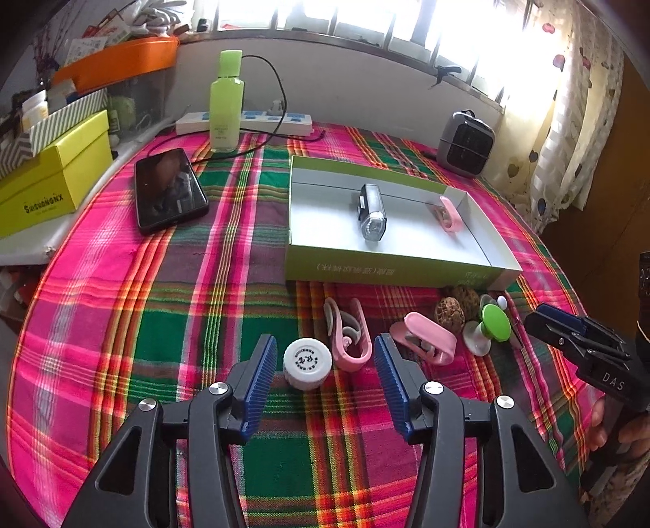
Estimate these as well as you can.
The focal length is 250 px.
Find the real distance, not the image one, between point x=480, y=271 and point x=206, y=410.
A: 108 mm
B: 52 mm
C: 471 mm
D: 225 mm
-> D
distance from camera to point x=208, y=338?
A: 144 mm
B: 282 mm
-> A
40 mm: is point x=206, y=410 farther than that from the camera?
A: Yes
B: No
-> A
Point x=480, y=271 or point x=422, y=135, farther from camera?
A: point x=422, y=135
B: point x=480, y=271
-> A
